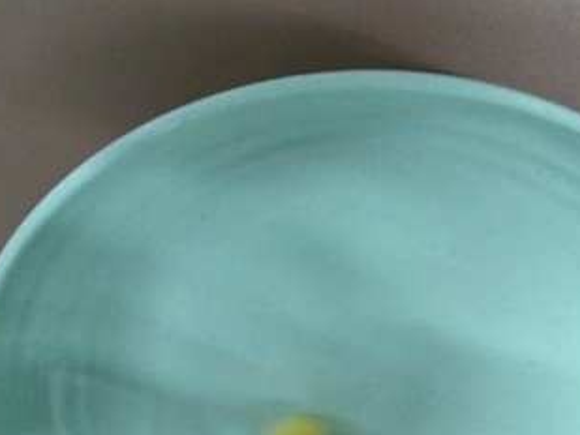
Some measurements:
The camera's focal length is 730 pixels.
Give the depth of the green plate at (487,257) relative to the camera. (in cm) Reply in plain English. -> From where the picture was taken, the green plate at (487,257) is about 16.7 centimeters away.
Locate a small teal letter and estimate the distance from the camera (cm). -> I don't see any small teal letter in this image.
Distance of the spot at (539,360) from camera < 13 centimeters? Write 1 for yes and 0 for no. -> 0
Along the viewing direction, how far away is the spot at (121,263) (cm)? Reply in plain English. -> The spot at (121,263) is at a depth of 17.2 centimeters.
